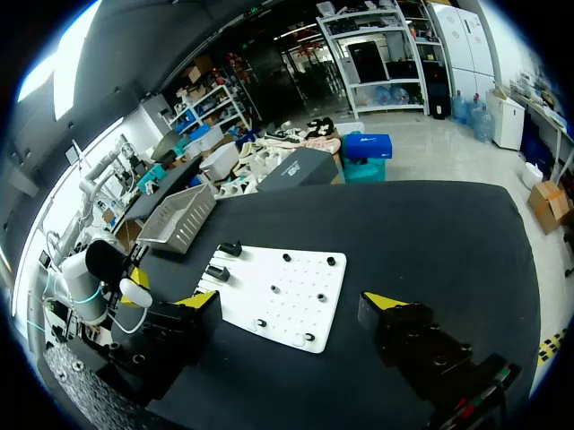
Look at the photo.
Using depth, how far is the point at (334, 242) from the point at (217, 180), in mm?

about 1722 mm

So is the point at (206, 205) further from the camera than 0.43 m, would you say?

yes

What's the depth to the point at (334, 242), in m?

about 0.324 m

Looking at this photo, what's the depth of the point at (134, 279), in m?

about 0.195 m

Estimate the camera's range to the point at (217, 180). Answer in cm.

about 176.4 cm

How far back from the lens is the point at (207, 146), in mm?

about 2330 mm

